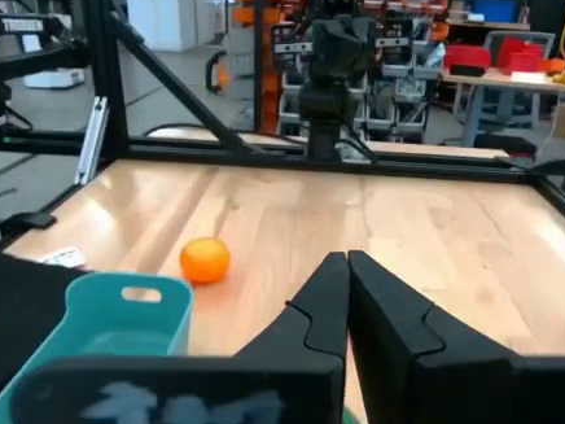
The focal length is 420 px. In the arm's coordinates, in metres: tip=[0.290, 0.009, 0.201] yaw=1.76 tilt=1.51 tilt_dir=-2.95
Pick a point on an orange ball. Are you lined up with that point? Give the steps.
Orange ball: at (205, 259)
Where the gripper would land if it went straight down: below the image
Offset right in the image ≈ -0.105 m
Offset up in the image ≈ 0.272 m
Image right, in the arm's axes = (cos(yaw), sin(yaw)) = (cos(1.76), sin(1.76)) = (-0.188, 0.982)
Image up, in the arm's axes = (-sin(yaw), cos(yaw)) = (-0.982, -0.188)
Move = offset right · image right + offset up · image up = -0.105 · (-0.188, 0.982) + 0.272 · (-0.982, -0.188) = (-0.247, -0.154) m
Target = tip + move = (0.290, 0.009) + (-0.247, -0.154) = (0.043, -0.145) m
Length of the move = √((-0.247)² + (-0.154)²) = 0.291 m
Lined up (within 0.02 m)? 0.291 ≥ 0.02, so no
